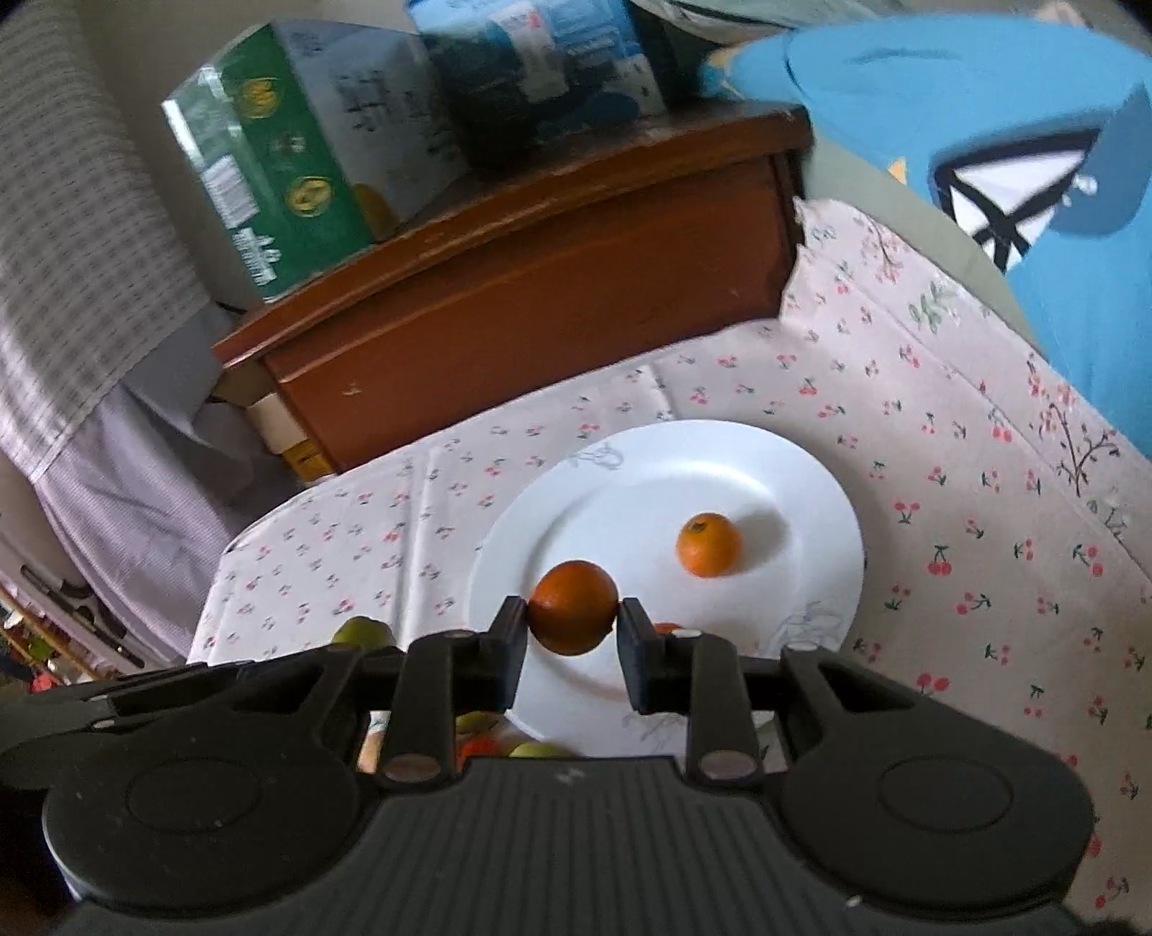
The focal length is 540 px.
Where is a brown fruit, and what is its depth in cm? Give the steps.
Position in the image: (574, 599)
Edges: (539, 641), (607, 574)
Apparent size = sqrt((607 - 539)^2 + (641 - 574)^2) = 95 px
Actual size: about 2.6 cm
Depth = focal length * actual size / apparent size = 540 * 2.6 / 95 = 14.8 cm
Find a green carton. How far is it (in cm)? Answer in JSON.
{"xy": [314, 131], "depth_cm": 27.1}
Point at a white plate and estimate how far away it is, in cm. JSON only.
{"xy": [613, 505], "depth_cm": 31.3}
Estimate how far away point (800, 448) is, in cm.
27.5
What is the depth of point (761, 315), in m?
0.40
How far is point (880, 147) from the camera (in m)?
0.21
